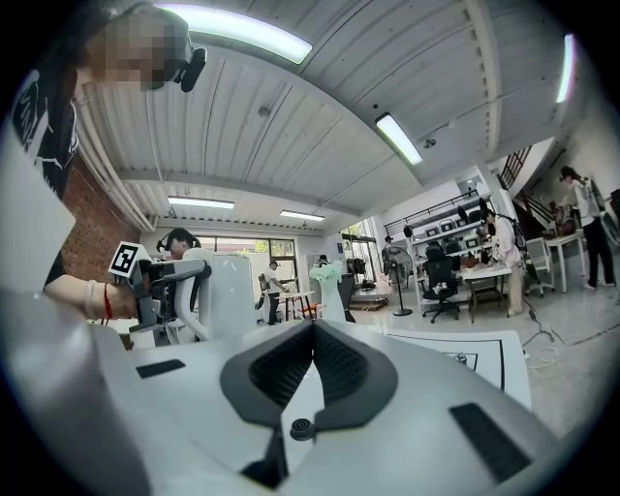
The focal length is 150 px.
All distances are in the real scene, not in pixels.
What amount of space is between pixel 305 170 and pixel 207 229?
3.137 meters

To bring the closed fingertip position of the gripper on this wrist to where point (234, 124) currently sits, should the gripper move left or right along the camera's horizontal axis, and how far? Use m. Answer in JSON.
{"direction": "left", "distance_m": 0.944}

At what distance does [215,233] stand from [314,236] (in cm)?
317.5

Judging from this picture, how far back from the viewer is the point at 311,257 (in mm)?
4665

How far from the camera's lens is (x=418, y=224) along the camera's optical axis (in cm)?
263.8

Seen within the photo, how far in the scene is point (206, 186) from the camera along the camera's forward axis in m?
2.057

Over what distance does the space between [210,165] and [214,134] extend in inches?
23.67

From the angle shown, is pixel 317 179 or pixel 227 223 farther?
pixel 227 223

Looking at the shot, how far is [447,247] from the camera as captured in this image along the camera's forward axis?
7.220ft

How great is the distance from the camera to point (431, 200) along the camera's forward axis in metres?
5.493

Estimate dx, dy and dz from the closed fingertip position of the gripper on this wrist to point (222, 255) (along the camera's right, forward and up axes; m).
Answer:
(-0.196, 0.190, 0.037)

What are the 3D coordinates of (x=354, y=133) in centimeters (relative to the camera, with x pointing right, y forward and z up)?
(58.3, 171.8, 162.9)

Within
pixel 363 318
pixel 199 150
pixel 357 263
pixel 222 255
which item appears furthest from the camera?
pixel 357 263

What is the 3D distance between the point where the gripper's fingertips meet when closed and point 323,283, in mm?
446

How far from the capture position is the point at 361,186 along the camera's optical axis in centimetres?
303.0

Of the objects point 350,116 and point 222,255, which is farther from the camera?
point 350,116

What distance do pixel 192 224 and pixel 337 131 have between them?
399.2cm

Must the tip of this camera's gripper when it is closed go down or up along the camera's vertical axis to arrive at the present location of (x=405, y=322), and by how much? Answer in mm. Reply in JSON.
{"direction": "down", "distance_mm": 1215}

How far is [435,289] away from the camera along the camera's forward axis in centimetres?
191.2

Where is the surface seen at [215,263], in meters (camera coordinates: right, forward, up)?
(-0.211, 0.282, -0.035)

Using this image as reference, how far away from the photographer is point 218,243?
12.568 feet

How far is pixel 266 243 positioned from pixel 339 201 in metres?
2.591

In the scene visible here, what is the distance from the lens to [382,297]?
12.089 feet

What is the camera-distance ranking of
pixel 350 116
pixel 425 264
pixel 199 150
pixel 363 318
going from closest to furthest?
pixel 350 116 → pixel 199 150 → pixel 425 264 → pixel 363 318

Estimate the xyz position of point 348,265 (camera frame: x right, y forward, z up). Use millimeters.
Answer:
(1304, 5273, -664)

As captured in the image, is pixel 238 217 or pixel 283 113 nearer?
pixel 283 113

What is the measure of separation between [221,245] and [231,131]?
3.282 meters
